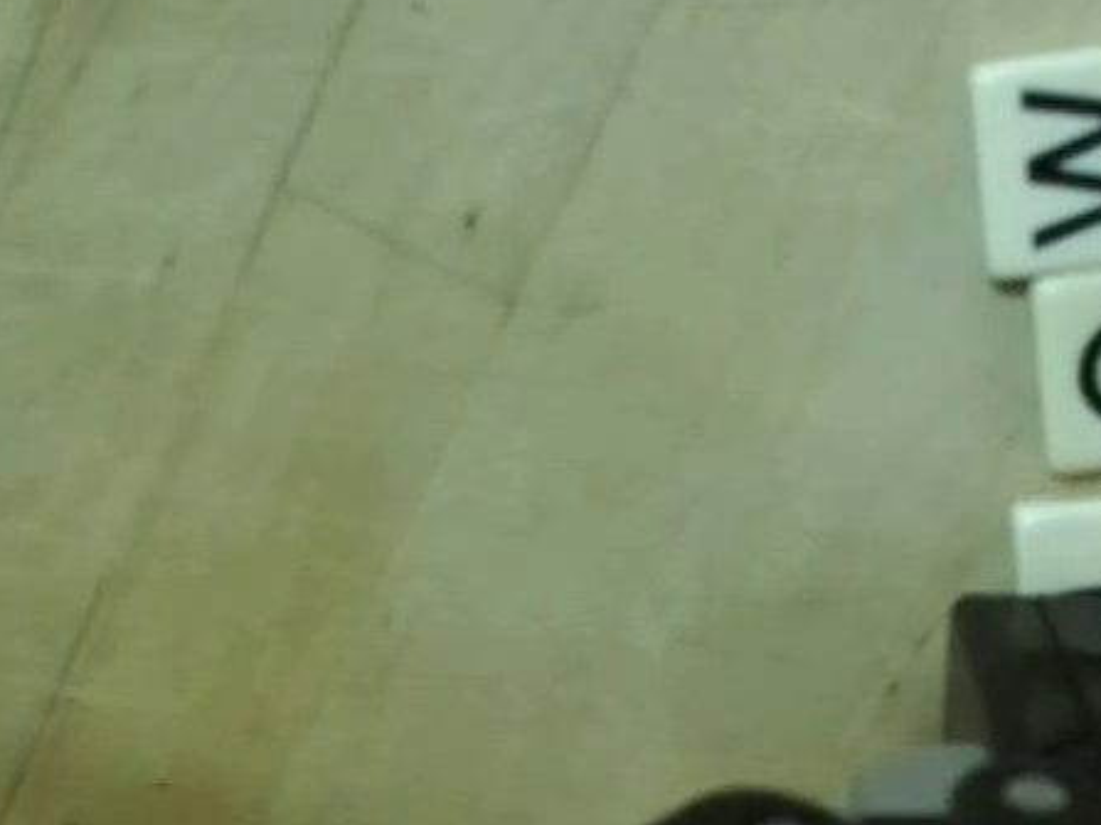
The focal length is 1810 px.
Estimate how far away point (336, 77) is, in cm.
15.8
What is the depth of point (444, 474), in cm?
17.0
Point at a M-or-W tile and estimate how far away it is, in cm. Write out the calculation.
Location: (1087, 161)
Edges: (1076, 49), (1096, 268)
Apparent size = √((1096 − 1076)² + (268 − 49)²) = 220 px
Physical size ≈ 1.9 cm
Depth = focal length × physical size / apparent size = 1810 × 1.9 / 220 = 15.6 cm
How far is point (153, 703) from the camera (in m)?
0.177
